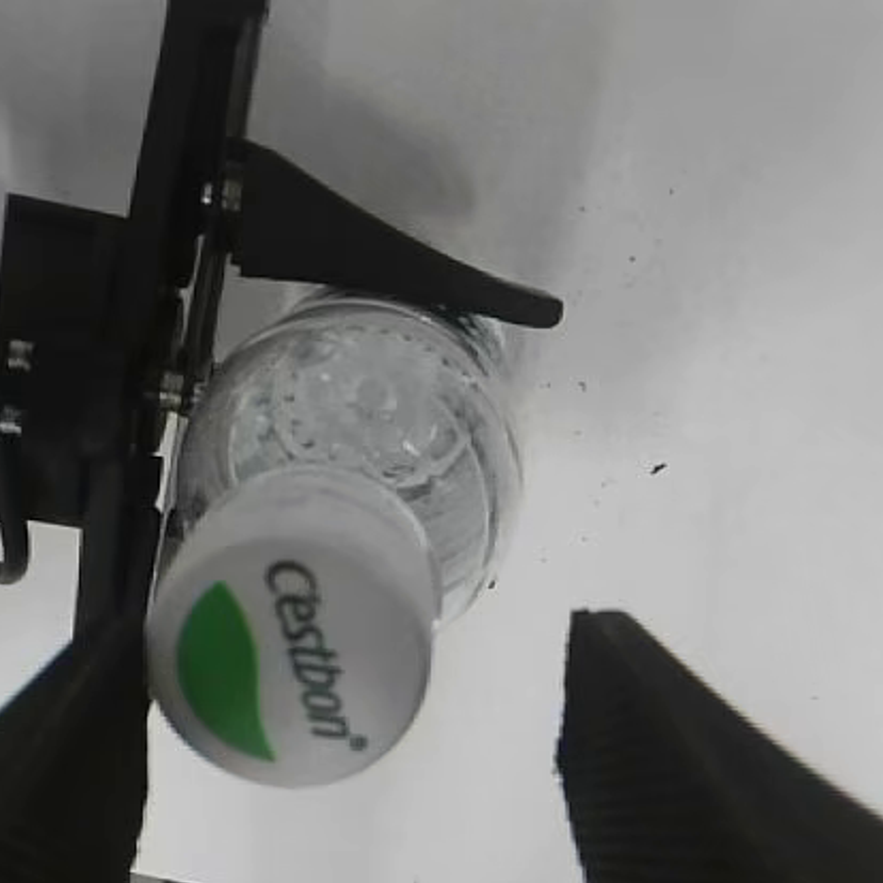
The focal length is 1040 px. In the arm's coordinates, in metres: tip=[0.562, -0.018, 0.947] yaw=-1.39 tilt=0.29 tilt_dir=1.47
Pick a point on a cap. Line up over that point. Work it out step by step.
Cap: at (293, 651)
Going straight down, the gripper lands at: (358, 692)
Error right in the image ~ -0.005 m
Error up in the image ~ 0.008 m
Image right, in the arm's axes = (cos(yaw), sin(yaw)) = (cos(-1.39), sin(-1.39)) = (0.180, -0.984)
Image up, in the arm's axes = (-sin(yaw), cos(yaw)) = (0.984, 0.180)
Move = error right * image right + error up * image up = -0.005 * (0.180, -0.984) + 0.008 * (0.984, 0.180) = (0.007, 0.006) m
Target = tip + move = (0.562, -0.018) + (0.007, 0.006) = (0.569, -0.012) m
Length of the move = sqrt(0.007**2 + 0.006**2) = 0.009 m
Lined up to begin with (within 0.02 m)? 0.009 < 0.02, so yes
